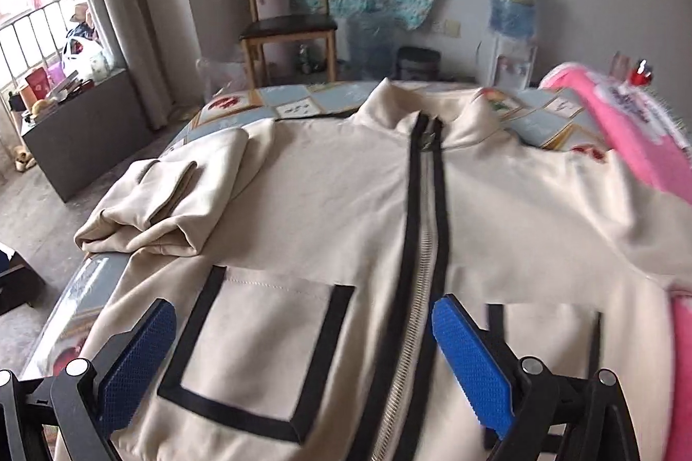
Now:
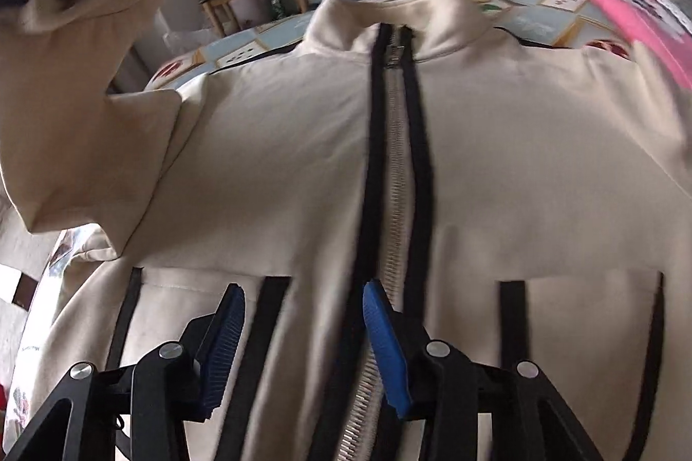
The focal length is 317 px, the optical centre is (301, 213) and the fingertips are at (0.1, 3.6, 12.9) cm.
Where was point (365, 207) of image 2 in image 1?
[405, 247]
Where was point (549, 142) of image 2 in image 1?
[529, 220]
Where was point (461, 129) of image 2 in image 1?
[470, 202]
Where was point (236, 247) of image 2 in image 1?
[309, 262]
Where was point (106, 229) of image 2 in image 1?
[188, 233]
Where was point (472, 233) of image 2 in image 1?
[473, 273]
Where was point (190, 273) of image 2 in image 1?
[273, 276]
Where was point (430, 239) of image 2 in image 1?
[445, 273]
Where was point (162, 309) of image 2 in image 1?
[248, 299]
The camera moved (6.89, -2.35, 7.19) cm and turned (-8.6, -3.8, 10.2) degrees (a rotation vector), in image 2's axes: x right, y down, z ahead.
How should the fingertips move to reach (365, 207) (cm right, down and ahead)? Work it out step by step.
Match in image 1: (405, 247)
Lens distortion: too large to triangulate
Depth by eye ≈ 18.4 cm
Right of the camera = (x - centre x) · depth / focal length = (365 - 301) · 18.4 / 317 = 3.7 cm
Down from the camera = (y - centre y) · depth / focal length = (207 - 213) · 18.4 / 317 = -0.3 cm
Offset = (right, down, depth) - fingertips = (3.7, -0.3, 18.4) - (0.1, 3.6, 12.9) = (3.6, -3.9, 5.5) cm
Between the fingers? no
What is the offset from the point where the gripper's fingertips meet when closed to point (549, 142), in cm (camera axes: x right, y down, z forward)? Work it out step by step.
Match in image 1: (529, 220)
Lens distortion: too large to triangulate
Depth by eye ≈ 16.6 cm
Right of the camera ≈ 17.2 cm
Down from the camera ≈ -5.0 cm
Offset = (right, down, depth) - fingertips = (17.2, -5.0, 16.6) - (0.1, 3.6, 12.9) = (17.1, -8.6, 3.7) cm
Between the fingers? no
